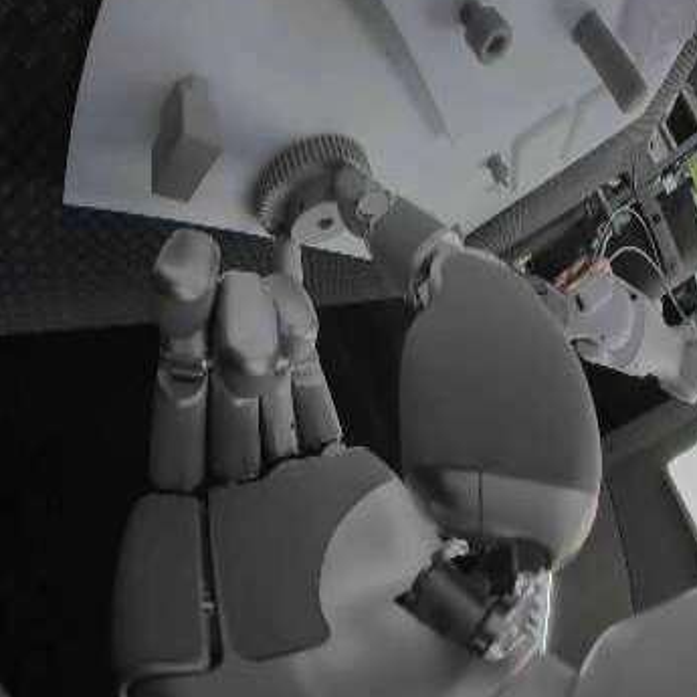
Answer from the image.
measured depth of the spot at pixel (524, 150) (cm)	15.8
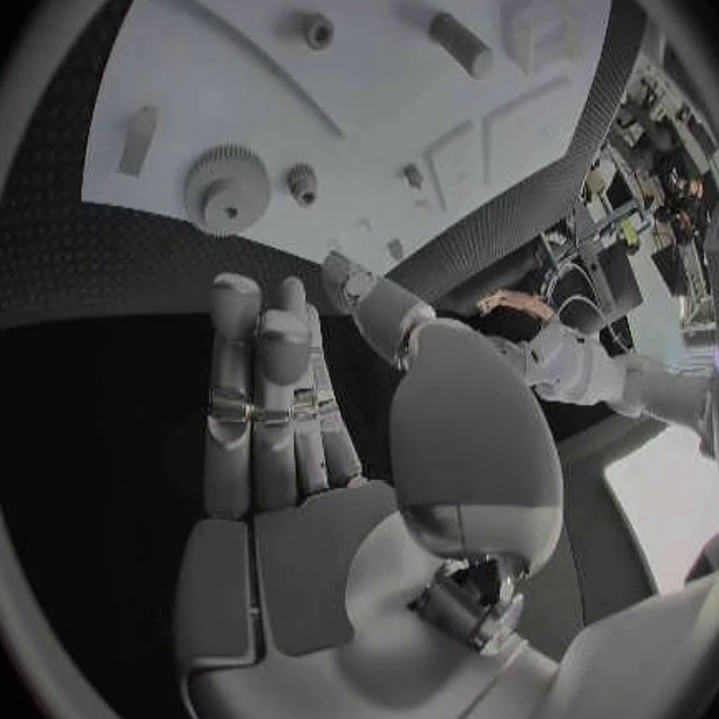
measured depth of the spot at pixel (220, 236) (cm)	16.2
